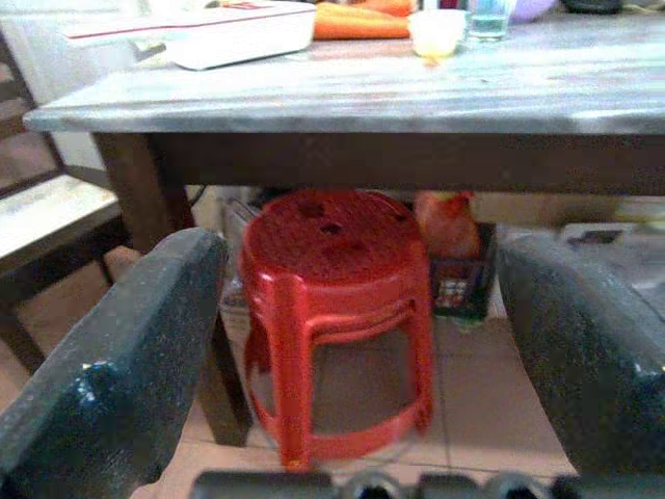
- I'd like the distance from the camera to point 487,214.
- 94.8 cm
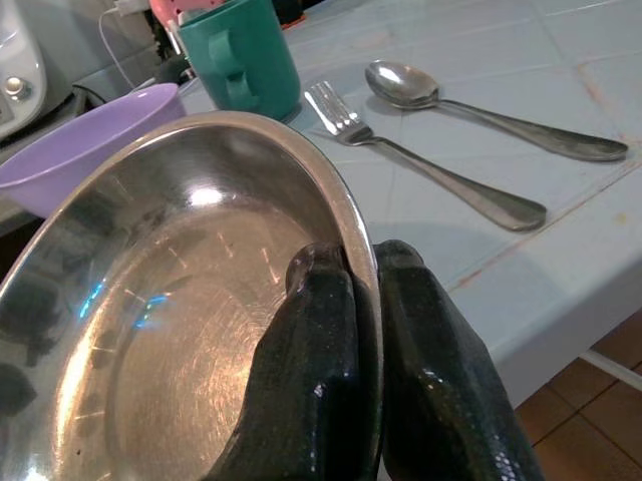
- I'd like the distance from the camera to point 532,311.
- 13.6 cm
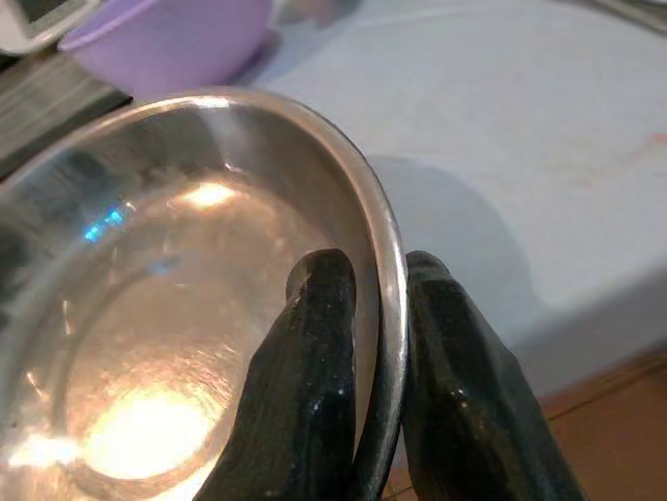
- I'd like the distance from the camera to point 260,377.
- 6.2 cm
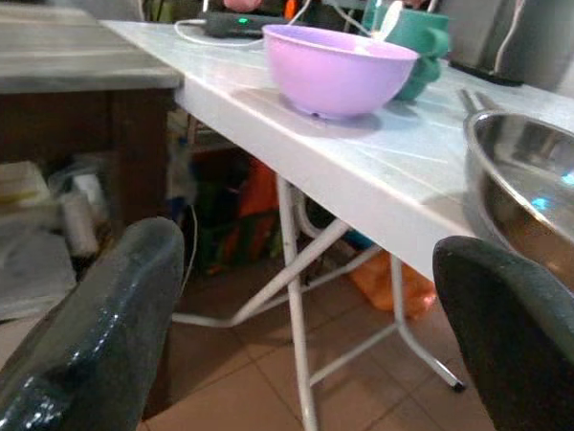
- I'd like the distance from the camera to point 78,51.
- 42.7 cm
